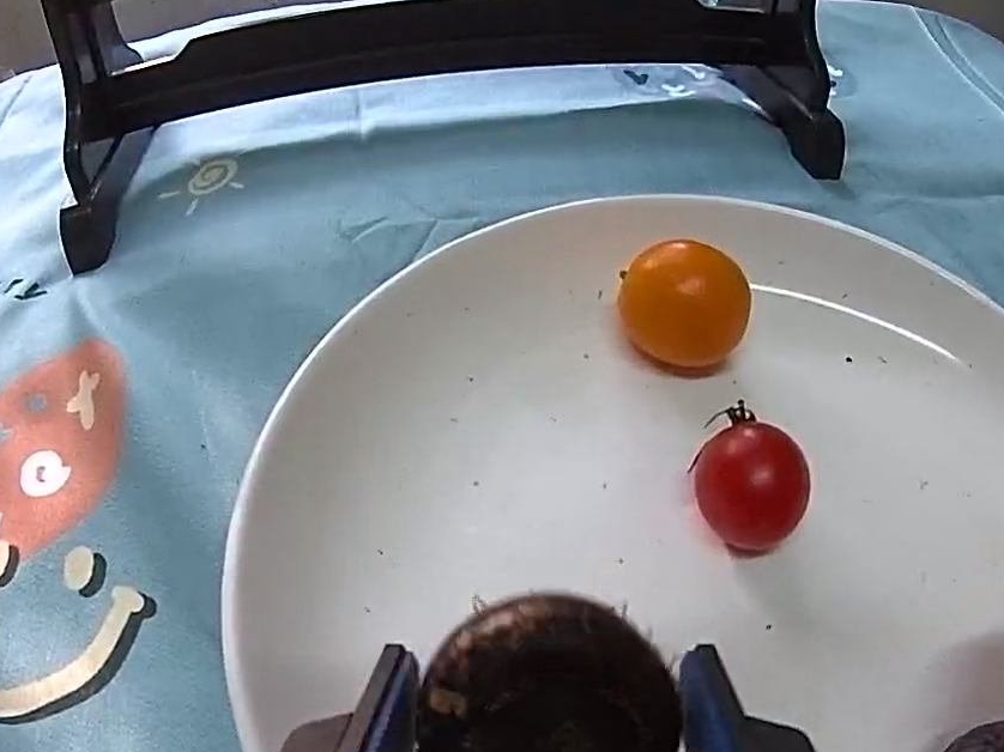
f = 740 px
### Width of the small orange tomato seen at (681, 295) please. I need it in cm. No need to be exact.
That'd be about 4 centimetres.

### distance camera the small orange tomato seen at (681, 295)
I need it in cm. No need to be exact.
Roughly 20 centimetres from the viewpoint.

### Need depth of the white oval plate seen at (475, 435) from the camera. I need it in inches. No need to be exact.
8 inches, roughly.

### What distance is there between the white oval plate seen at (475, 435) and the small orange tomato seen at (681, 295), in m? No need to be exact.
About 0.07 metres apart.

